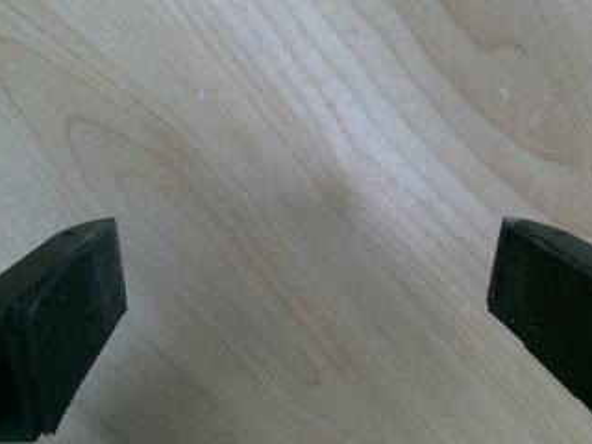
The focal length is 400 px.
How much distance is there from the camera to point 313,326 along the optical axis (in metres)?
0.147

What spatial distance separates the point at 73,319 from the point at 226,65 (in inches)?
3.44

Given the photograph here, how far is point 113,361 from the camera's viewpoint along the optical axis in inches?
5.45

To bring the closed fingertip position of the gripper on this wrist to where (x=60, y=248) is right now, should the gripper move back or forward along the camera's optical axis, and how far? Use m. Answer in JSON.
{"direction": "back", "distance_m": 0.042}

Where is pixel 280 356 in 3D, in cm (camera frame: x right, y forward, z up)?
(-0.6, 14.8, -4.9)

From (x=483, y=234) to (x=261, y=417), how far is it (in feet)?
0.352

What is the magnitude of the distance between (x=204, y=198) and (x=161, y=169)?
0.053ft

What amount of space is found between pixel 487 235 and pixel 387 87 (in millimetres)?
65

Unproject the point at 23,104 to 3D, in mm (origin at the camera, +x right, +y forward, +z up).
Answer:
(-81, 117, 35)

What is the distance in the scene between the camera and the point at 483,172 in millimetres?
143

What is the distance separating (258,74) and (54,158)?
6.8 centimetres

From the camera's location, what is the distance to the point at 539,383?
0.554 feet

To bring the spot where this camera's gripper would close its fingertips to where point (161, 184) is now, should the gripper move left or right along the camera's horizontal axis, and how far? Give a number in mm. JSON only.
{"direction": "left", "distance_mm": 49}

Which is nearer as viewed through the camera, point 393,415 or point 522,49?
point 522,49

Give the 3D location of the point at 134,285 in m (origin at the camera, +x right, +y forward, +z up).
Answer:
(-0.054, 0.134, -0.021)

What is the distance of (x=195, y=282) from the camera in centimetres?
13.7

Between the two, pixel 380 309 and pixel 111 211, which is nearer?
pixel 111 211

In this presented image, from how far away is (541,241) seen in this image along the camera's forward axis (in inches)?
2.99

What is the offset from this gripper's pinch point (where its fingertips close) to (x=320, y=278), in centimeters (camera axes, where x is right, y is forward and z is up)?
(0.3, 3.1, -1.4)

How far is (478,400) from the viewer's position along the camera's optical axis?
166 mm

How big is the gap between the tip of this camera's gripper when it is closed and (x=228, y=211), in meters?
0.036

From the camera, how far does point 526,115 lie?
14.1 centimetres

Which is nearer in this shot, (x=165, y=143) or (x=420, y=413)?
(x=165, y=143)

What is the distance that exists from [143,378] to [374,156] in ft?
0.369

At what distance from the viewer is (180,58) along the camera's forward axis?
121mm
